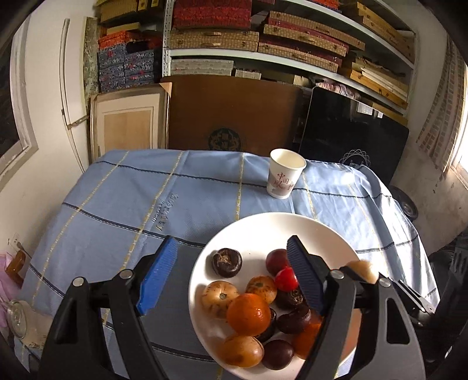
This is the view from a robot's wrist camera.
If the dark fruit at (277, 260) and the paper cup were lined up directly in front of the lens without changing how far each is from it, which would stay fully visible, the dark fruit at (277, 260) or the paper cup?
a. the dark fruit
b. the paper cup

a

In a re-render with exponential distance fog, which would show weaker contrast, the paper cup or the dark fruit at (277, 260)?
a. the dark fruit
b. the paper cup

b

